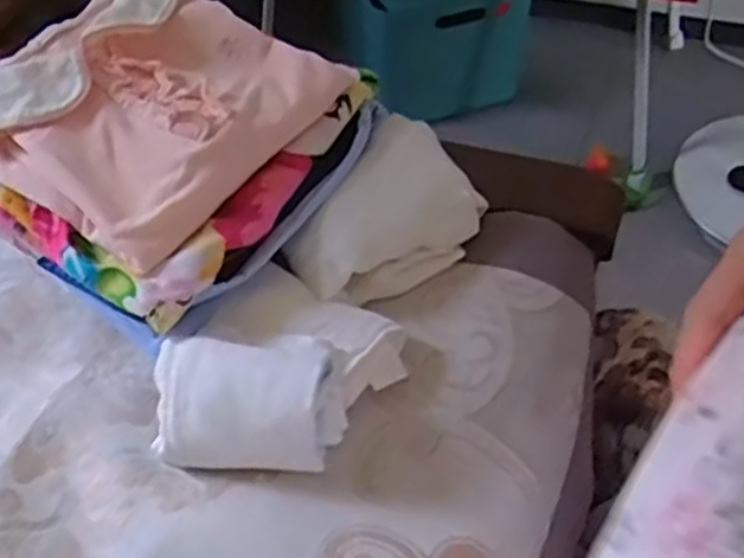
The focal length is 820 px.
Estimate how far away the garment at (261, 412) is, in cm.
43.9
